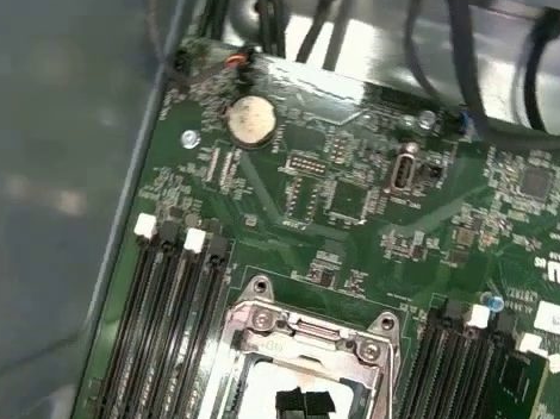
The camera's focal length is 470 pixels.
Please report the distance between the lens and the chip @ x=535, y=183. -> about 20.0 centimeters
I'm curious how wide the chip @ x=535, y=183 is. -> about 1.2 centimeters
